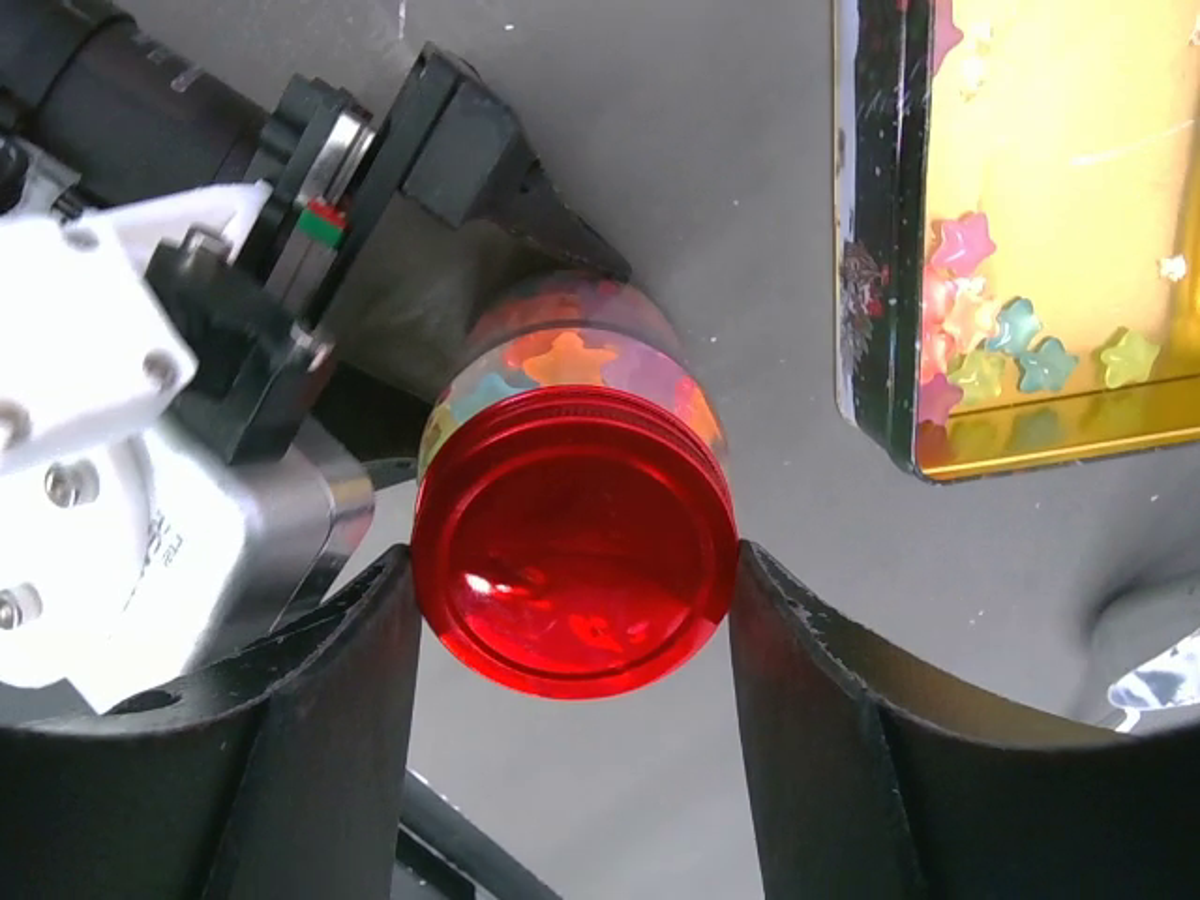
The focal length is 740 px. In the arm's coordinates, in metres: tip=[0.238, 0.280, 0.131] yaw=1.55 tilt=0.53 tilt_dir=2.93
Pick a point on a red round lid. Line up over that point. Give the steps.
Red round lid: pixel (576, 533)
Spot straight below the gripper: (581, 555)
Error right in the picture ≈ -0.001 m
Error up in the picture ≈ 0.009 m
Picture right, in the arm's axes = (cos(yaw), sin(yaw)) = (cos(1.55), sin(1.55)) = (0.021, 1.000)
Picture up, in the arm's axes = (-sin(yaw), cos(yaw)) = (-1.000, 0.021)
Move = error right × picture right + error up × picture up = -0.001 × (0.021, 1.000) + 0.009 × (-1.000, 0.021) = (-0.009, -0.001) m
New position = tip + move = (0.238, 0.280) + (-0.009, -0.001) = (0.229, 0.279) m
Distance to move = √((-0.009)² + (-0.001)²) = 0.009 m
Lined up to begin with (within 0.02 m)? 0.009 < 0.02, so yes
